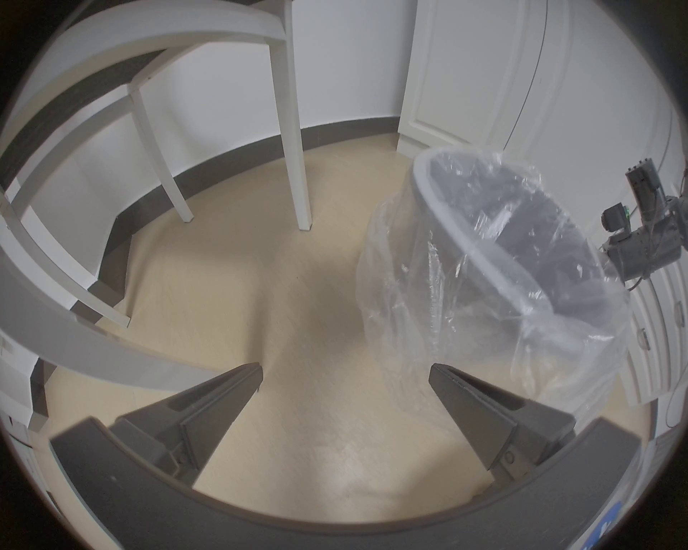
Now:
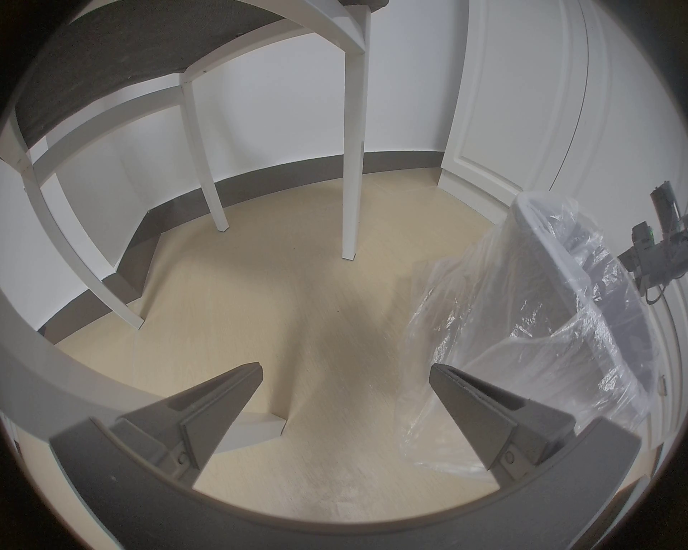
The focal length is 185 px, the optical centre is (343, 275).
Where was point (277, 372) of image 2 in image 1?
[249, 337]
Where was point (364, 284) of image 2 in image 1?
[320, 251]
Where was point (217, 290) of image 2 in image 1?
[190, 276]
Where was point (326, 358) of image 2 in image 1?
[289, 319]
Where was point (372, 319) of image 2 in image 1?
[328, 281]
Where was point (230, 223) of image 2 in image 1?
[194, 213]
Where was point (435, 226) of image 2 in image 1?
[391, 190]
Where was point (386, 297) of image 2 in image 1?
[341, 260]
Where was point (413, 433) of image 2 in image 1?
[373, 378]
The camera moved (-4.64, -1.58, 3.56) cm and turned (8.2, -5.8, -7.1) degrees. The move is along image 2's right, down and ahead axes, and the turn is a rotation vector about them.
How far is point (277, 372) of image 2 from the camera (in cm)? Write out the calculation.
In image 1: (249, 337)
Lens distortion: too large to triangulate
Depth by eye: about 24.7 cm
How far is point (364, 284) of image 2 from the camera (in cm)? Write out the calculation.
In image 1: (320, 251)
Lens distortion: small
Without the rotation = (320, 251) rotated by (-8.2, 5.8, 7.1) degrees = (340, 276)
Parallax in x = 340 - 364 = -24 px
Pixels from centre = 340 - 343 = -3 px
Depth = (focal length * move right - pixels from centre * move ahead) / parallax = (185 * (-4.64) - (-3) * 3.56) / (-24) = (-858.4 - (-10.68)) / (-24) = -847.72 / (-24) = 35.3 cm
